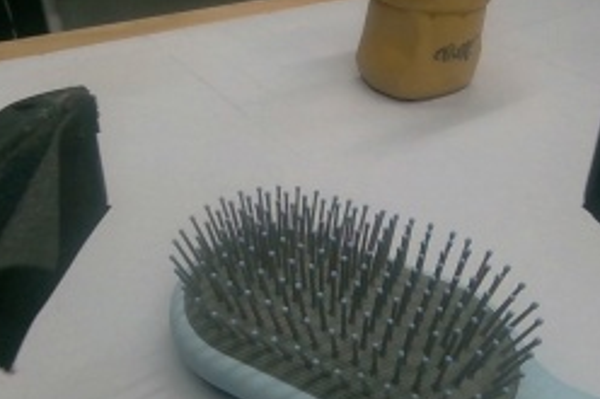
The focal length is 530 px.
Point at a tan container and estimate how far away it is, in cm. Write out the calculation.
Pixel: (419, 44)
Edges: (365, 18), (480, 38)
Size in the image = √((480 − 365)² + (38 − 18)²) = 117 px
True size ≈ 7.5 cm
Distance from the camera = focal length × true size / size in the image = 530 × 7.5 / 117 = 34.0 cm
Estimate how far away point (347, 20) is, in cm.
48.3
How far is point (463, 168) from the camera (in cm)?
27.8
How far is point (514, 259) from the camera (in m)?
0.219
